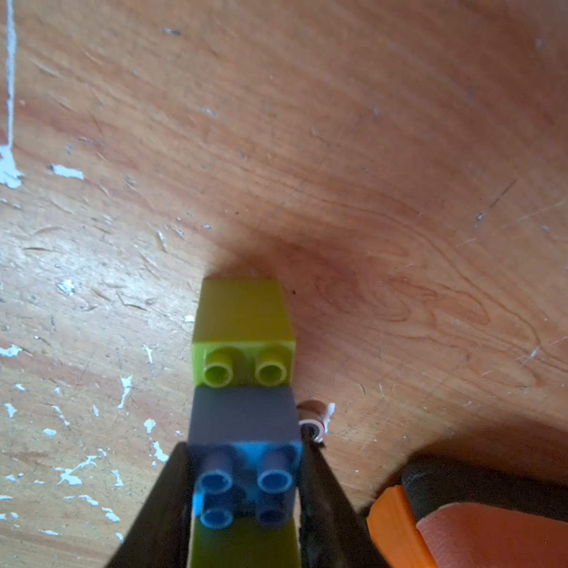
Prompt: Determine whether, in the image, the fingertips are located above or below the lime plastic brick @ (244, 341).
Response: below

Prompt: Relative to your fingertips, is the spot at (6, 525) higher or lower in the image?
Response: lower

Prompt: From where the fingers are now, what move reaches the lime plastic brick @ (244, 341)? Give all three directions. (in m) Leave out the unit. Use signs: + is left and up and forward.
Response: 0.002, 0.031, 0.013

